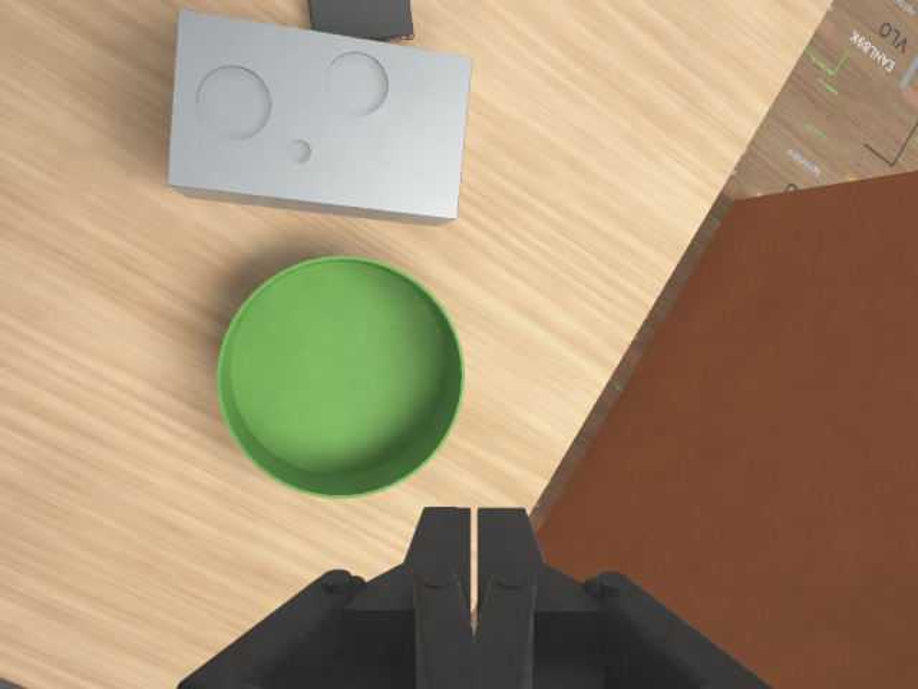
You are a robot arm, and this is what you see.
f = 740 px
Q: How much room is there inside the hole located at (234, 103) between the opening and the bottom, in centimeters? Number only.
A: 0.3
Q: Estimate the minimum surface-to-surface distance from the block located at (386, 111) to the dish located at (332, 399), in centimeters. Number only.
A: 2.2
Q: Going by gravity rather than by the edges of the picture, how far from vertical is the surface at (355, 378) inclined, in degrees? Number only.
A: 90
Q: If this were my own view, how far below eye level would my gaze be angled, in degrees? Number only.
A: 77
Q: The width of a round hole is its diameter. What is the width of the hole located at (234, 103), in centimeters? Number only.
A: 3.2
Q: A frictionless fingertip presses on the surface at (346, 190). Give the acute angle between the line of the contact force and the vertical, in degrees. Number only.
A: 0
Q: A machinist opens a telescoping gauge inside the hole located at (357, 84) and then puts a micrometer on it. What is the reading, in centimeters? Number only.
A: 2.9
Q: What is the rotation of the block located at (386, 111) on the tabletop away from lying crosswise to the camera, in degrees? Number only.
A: 6
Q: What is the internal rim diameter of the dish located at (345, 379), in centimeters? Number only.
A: 12.0
